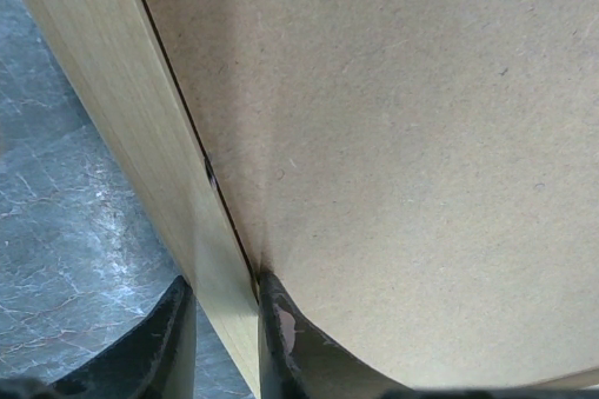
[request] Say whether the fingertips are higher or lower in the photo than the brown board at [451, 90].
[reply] lower
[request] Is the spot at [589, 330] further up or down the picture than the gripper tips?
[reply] down
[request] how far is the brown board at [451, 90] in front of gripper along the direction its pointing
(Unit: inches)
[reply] 0.4
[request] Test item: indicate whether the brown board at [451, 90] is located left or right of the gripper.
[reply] right
